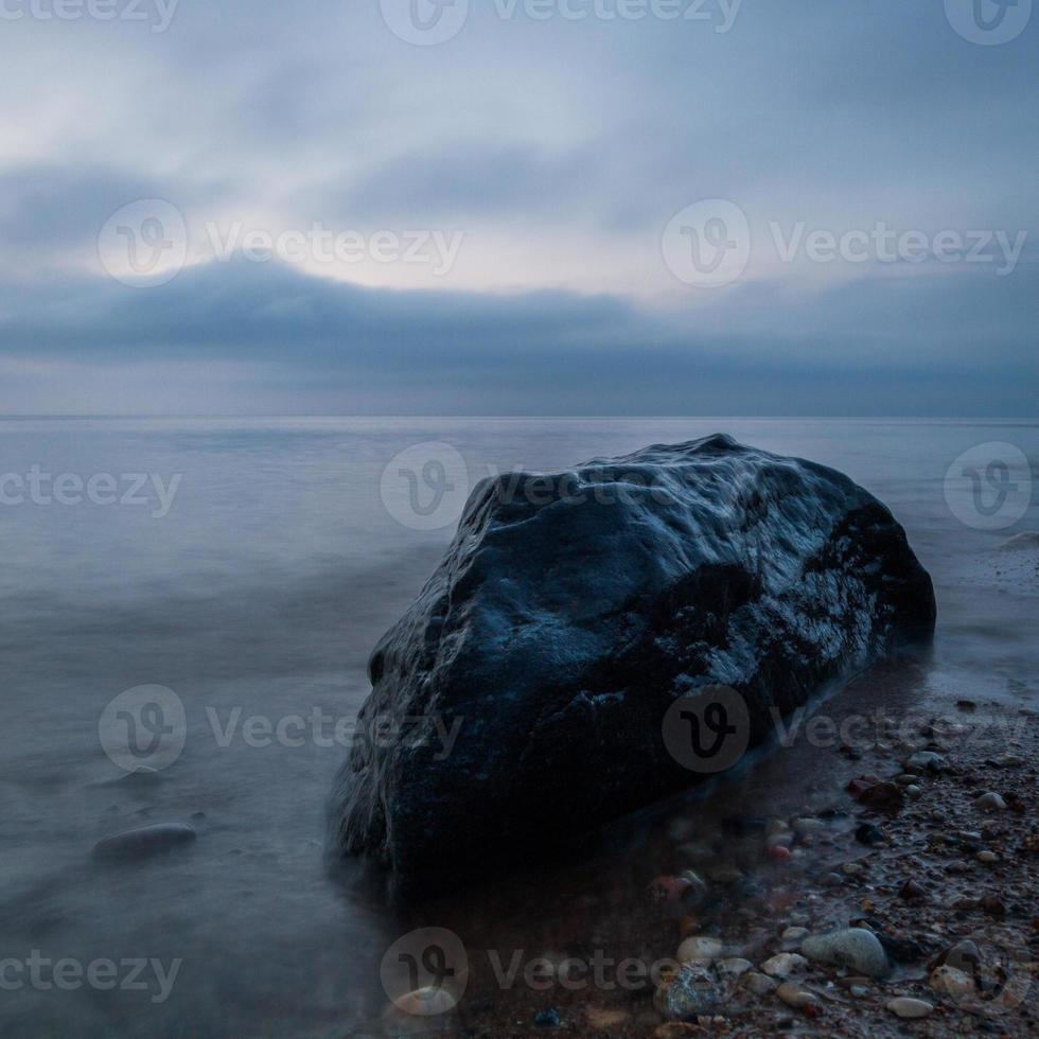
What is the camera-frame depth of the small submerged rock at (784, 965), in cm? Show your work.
Opposite edges: (764, 973), (803, 957)
Real size across the view ~ 11.1 cm
Size in the image = sqrt((803 - 764)**2 + (973 - 957)**2) = 42 px
Focal length ~ 840 px
Distance from the camera = focal length * real size / size in the image = 840 * 11.1 / 42 = 222.0 cm
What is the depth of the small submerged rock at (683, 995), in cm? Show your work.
Opposite edges: (654, 992), (720, 992)
Real size across the view ~ 17.2 cm
Size in the image = 720 - 654 = 66 px
Distance from the camera = focal length * real size / size in the image = 840 * 17.2 / 66 = 218.9 cm
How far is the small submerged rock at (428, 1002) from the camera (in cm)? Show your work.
Opposite edges: (392, 1000), (457, 1000)
Real size across the view ~ 18.0 cm
Size in the image = 457 - 392 = 65 px
Distance from the camera = focal length * real size / size in the image = 840 * 18.0 / 65 = 232.6 cm
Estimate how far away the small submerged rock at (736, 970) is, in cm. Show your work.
Opposite edges: (715, 970), (753, 965)
Real size across the view ~ 10.2 cm
Size in the image = sqrt((753 - 715)**2 + (970 - 965)**2) = 38 px
Distance from the camera = focal length * real size / size in the image = 840 * 10.2 / 38 = 225.5 cm
